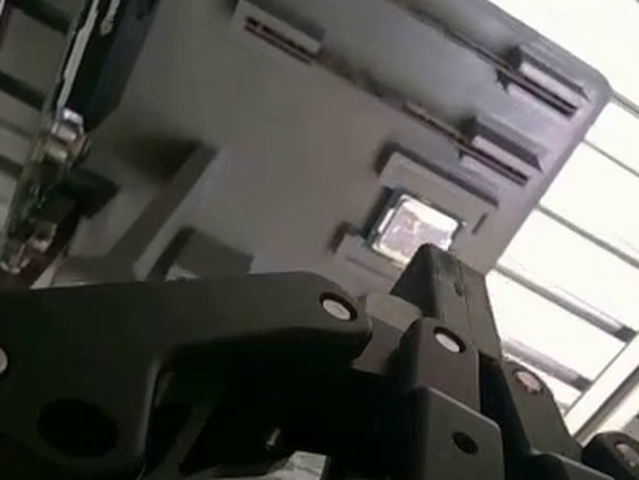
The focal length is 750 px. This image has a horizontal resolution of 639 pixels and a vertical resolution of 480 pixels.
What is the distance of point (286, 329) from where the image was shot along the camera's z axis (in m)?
0.10

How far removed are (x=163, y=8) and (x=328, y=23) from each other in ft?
0.23

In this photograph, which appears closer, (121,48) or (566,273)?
(121,48)

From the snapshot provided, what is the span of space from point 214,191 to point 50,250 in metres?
0.08

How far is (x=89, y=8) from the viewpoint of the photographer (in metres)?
0.27

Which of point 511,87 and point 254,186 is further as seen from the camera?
point 254,186

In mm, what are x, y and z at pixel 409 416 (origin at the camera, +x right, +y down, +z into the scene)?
(11, 22, 91)

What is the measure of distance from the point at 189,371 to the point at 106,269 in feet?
0.55

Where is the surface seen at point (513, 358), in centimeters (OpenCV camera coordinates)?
(10.7, 6.5, 40.2)

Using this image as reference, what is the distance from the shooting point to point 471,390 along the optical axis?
0.344 ft

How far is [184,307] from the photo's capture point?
0.316 feet

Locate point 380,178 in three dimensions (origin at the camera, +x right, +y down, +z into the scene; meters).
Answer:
(0.029, -0.028, 0.345)

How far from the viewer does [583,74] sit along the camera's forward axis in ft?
1.06

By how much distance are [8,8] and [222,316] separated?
0.993ft

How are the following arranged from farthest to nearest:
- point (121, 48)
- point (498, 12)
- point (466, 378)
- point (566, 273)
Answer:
1. point (566, 273)
2. point (498, 12)
3. point (121, 48)
4. point (466, 378)

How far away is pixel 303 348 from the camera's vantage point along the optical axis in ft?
0.34

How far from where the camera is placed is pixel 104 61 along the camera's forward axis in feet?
0.90

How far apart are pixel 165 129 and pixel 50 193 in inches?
2.27

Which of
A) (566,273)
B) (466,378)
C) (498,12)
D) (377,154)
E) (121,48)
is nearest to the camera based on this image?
(466,378)

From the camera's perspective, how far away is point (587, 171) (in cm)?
34.9

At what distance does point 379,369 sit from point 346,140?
24.9 cm

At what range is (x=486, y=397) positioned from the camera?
4.56 inches
